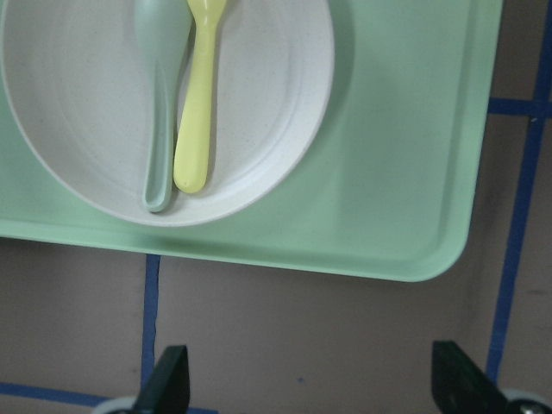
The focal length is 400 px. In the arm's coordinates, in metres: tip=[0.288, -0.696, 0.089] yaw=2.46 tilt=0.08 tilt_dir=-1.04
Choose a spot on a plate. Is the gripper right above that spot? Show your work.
Plate: at (267, 96)
Where the gripper would land: (309, 284)
Gap right in the image ≈ -0.022 m
Gap up in the image ≈ 0.120 m
Image right, in the arm's axes = (cos(yaw), sin(yaw)) = (cos(2.46), sin(2.46)) = (-0.777, 0.630)
Image up, in the arm's axes = (-sin(yaw), cos(yaw)) = (-0.630, -0.777)
Move = gap right × image right + gap up × image up = -0.022 × (-0.777, 0.630) + 0.120 × (-0.630, -0.777) = (-0.059, -0.107) m
Goal = tip + move = (0.288, -0.696) + (-0.059, -0.107) = (0.229, -0.803) m
Length of the move = √((-0.059)² + (-0.107)²) = 0.122 m
Lined up (within 0.02 m)? 0.122 ≥ 0.02, so no
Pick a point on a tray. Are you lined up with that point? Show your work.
Tray: at (396, 173)
Where the gripper would land: (309, 284)
Gap right in the image ≈ 0.054 m
Gap up in the image ≈ 0.071 m
Image right, in the arm's axes = (cos(yaw), sin(yaw)) = (cos(2.46), sin(2.46)) = (-0.777, 0.630)
Image up, in the arm's axes = (-sin(yaw), cos(yaw)) = (-0.630, -0.777)
Move = gap right × image right + gap up × image up = 0.054 × (-0.777, 0.630) + 0.071 × (-0.630, -0.777) = (-0.087, -0.021) m
Goal = tip + move = (0.288, -0.696) + (-0.087, -0.021) = (0.201, -0.717) m
Length of the move = √((-0.087)² + (-0.021)²) = 0.089 m
Lined up (within 0.02 m)? 0.089 ≥ 0.02, so no
